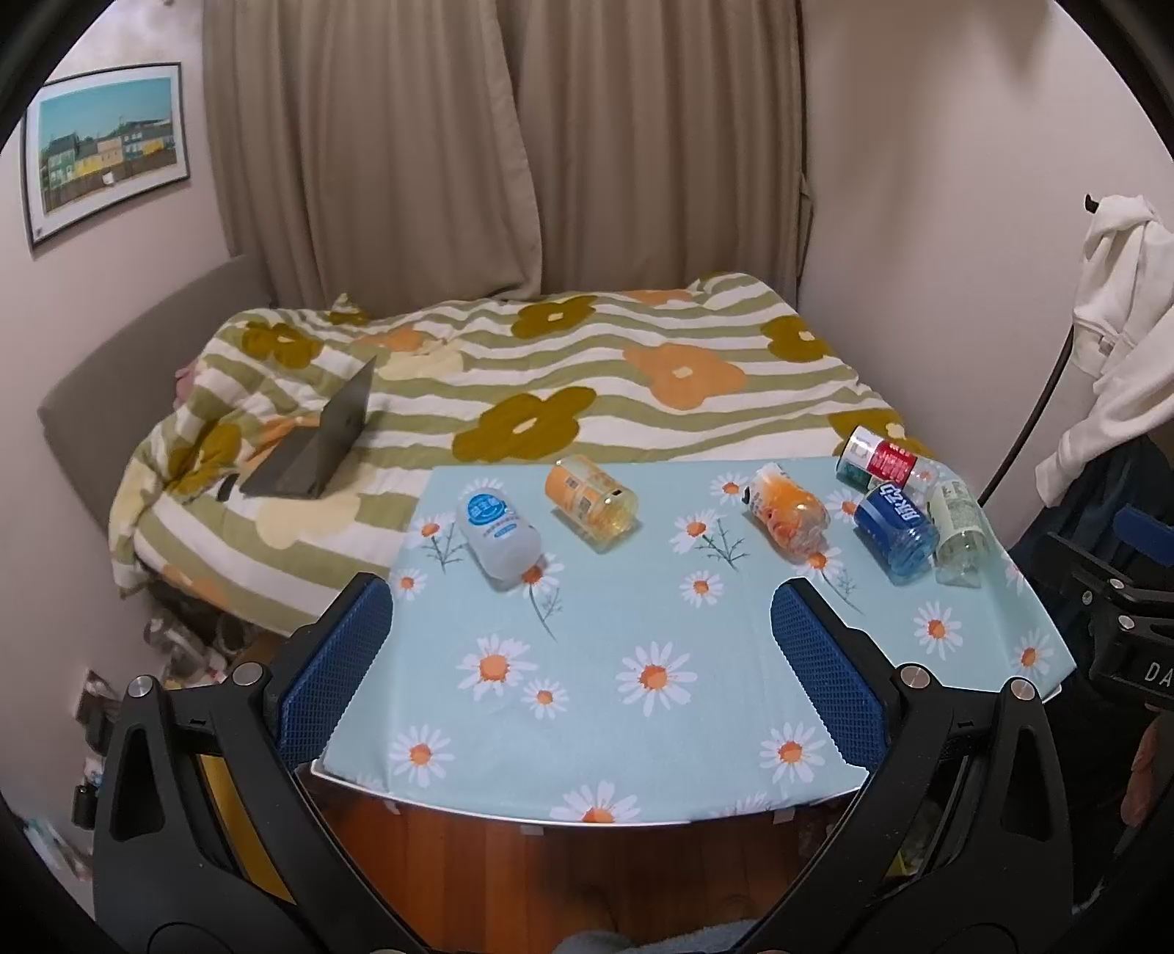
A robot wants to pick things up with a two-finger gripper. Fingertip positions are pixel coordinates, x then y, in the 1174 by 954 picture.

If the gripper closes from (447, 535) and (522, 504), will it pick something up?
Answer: Yes

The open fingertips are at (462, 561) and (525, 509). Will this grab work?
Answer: Yes

